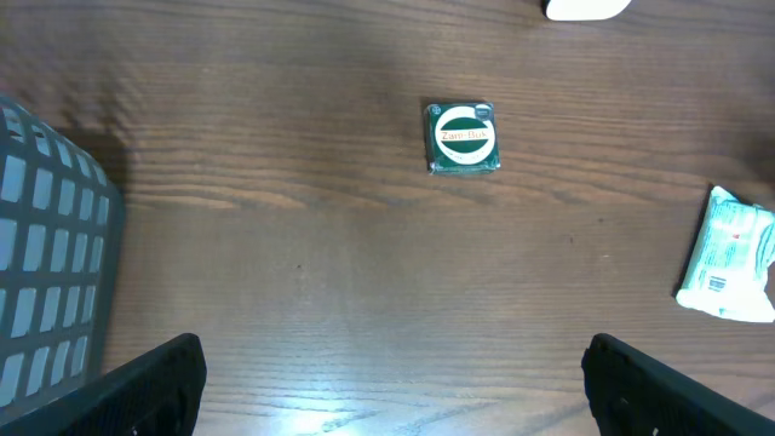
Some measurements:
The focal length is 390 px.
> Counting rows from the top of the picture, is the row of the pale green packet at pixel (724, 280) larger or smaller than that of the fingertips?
The row number is smaller for the pale green packet at pixel (724, 280).
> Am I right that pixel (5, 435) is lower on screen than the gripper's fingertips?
Yes.
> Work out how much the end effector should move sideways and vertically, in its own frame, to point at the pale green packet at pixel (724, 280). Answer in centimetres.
You'd move 31.4 cm to the right and 14.0 cm down.
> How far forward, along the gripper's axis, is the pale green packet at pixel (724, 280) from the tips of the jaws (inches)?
Around 9.2 in to go.
